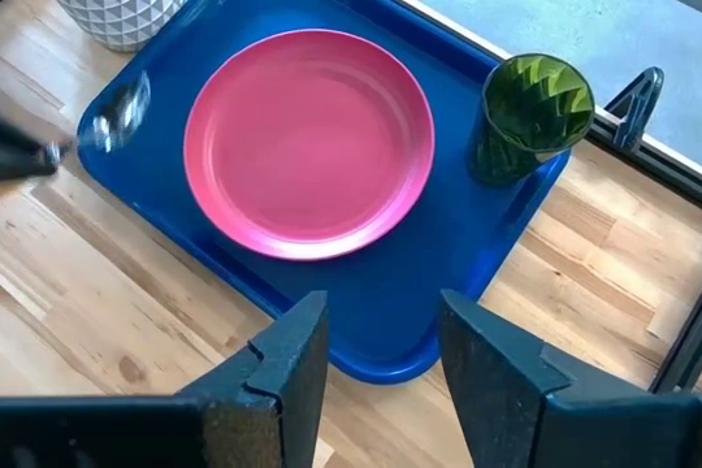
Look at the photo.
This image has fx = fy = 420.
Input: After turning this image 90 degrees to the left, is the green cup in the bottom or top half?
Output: Top
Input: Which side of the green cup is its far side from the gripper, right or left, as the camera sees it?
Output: Right
